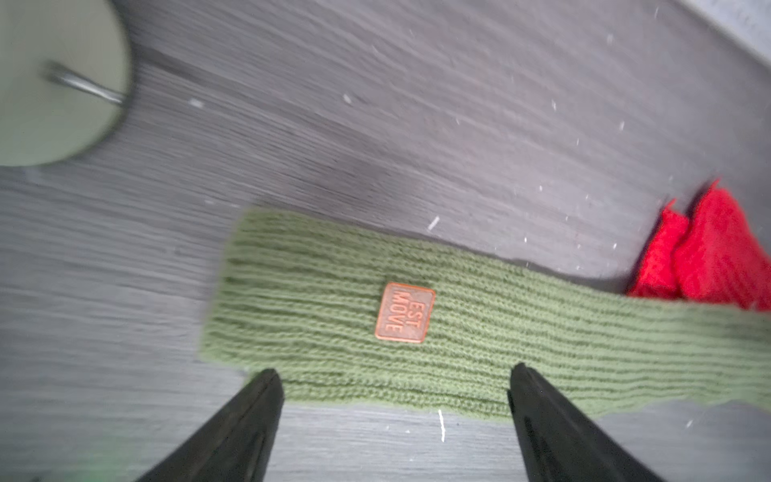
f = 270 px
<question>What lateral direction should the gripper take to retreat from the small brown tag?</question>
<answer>left</answer>
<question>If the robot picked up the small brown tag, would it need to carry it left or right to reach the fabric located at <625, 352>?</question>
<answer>right</answer>
